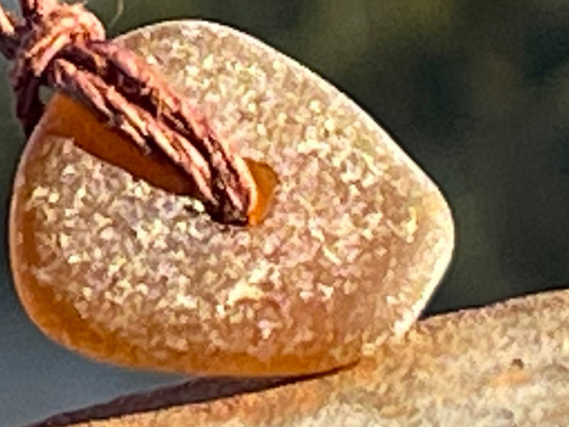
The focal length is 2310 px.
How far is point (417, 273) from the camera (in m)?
0.100
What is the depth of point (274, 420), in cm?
10.3
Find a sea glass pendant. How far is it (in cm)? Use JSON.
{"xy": [206, 267], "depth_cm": 9.9}
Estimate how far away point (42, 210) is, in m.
0.099
